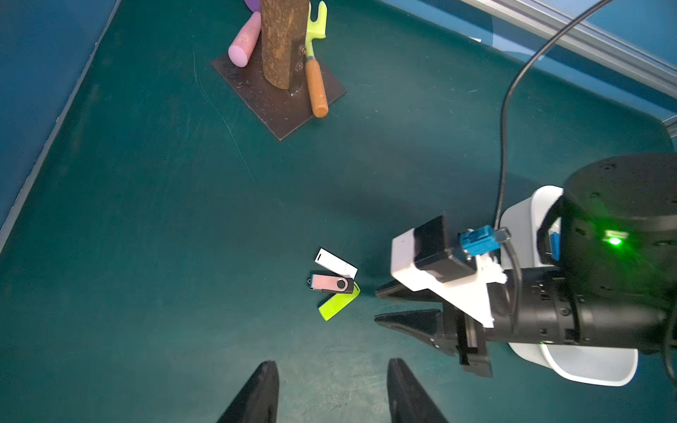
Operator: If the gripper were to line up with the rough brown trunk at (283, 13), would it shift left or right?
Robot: Left
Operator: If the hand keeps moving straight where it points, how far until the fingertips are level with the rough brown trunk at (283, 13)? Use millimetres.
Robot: Roughly 254 millimetres
